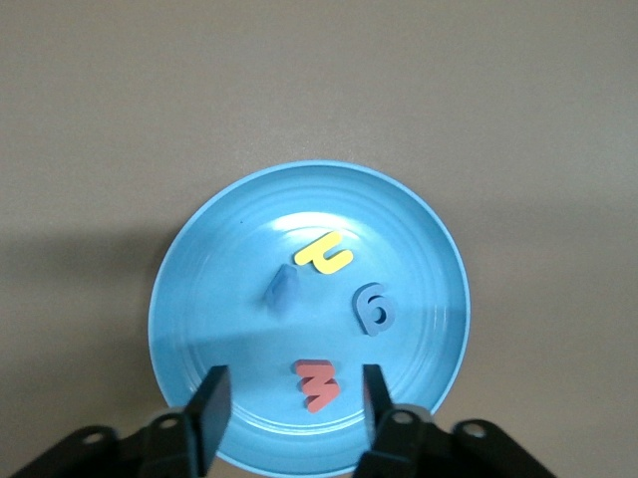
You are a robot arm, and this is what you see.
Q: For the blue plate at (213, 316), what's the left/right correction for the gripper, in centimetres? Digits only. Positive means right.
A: -5.5
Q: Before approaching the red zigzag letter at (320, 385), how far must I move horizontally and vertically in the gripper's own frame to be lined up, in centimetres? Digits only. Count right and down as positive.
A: [1.1, 4.5]
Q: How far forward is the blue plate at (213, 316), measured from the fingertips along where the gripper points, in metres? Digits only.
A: 0.076
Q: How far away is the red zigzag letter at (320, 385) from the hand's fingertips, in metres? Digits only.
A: 0.095
